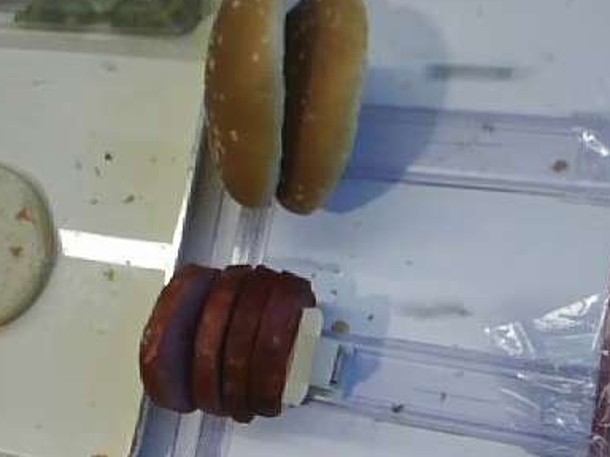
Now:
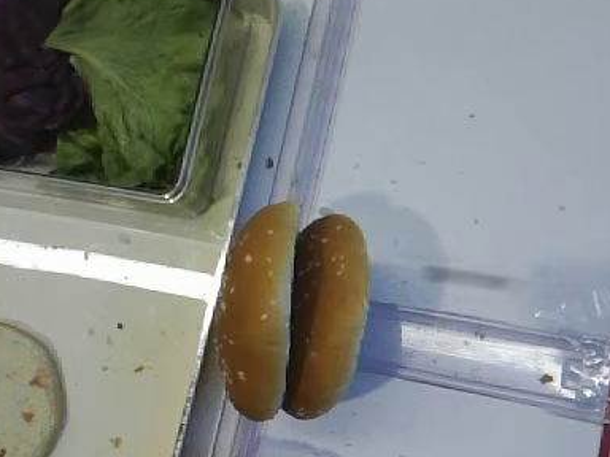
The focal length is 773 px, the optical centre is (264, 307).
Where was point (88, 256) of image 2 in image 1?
[72, 88]
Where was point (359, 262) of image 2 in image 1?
[356, 14]
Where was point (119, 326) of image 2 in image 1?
[108, 157]
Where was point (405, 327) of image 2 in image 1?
[408, 129]
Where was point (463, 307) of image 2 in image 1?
[469, 101]
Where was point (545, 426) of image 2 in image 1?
[560, 214]
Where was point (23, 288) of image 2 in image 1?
[5, 127]
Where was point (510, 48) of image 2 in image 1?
out of view
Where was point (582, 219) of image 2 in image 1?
out of view
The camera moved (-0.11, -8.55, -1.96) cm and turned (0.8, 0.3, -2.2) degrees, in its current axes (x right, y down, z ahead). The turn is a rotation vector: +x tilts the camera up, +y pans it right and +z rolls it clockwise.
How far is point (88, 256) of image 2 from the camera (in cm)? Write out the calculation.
Match in image 1: (72, 88)
Lens distortion: small
With the camera's turn undone = (72, 88) rotated by (-0.8, -0.3, 2.2) degrees = (77, 92)
Disparity in y = 92 - 256 = -164 px
Pixels from centre = 92 - 307 = -215 px
Depth = (focal length · move down - pixels from centre · move ahead) / disparity = (773 · (-8.55) - (-215) · (-1.96)) / (-164) = (-6609.15 - 421.4) / (-164) = -7030.55 / (-164) = 42.9 cm
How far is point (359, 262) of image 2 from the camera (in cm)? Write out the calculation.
Match in image 1: (356, 14)
Lens distortion: small
With the camera's turn undone = (356, 14) rotated by (-0.8, -0.3, 2.2) degrees = (362, 30)
Disparity in y = 30 - 262 = -232 px
Pixels from centre = 30 - 307 = -277 px
Depth = (focal length · move down - pixels from centre · move ahead) / disparity = (773 · (-8.55) - (-277) · (-1.96)) / (-232) = (-6609.15 - 542.92) / (-232) = -7152.07 / (-232) = 30.8 cm
